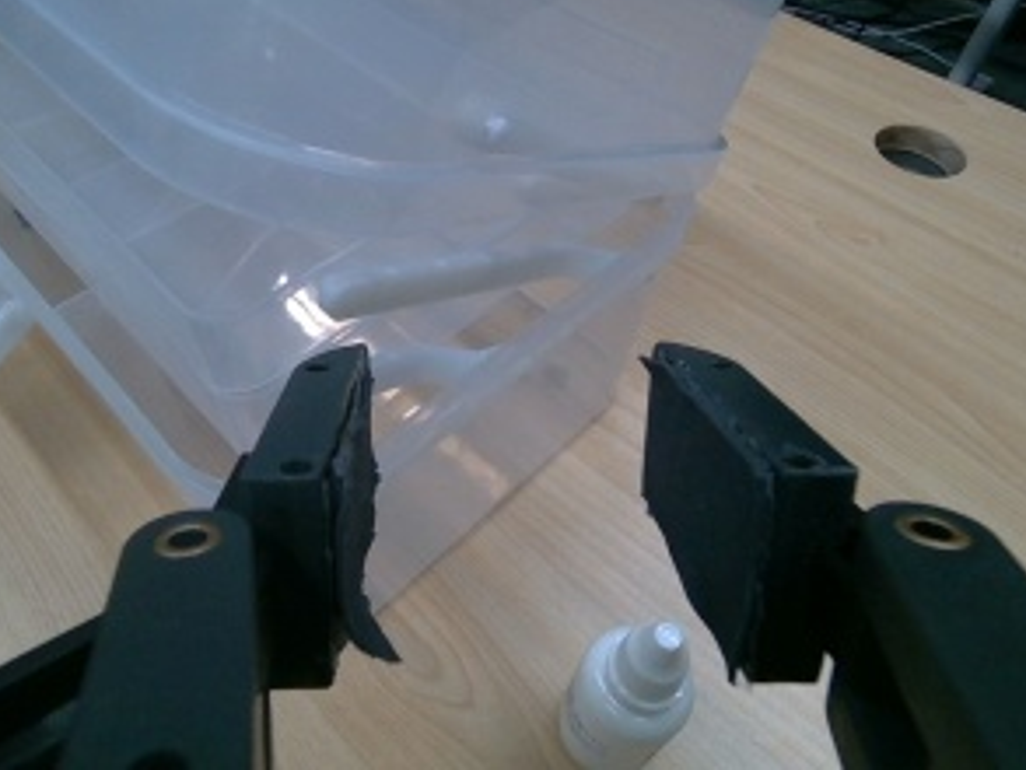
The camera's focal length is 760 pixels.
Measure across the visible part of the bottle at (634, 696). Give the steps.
Physical size ~ 3.4 cm
Endpoints: (569, 696), (691, 696)
Size in pixels = 691 - 569 = 122 px
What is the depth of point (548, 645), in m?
0.254
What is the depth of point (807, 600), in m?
0.074
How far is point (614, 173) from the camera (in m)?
0.216
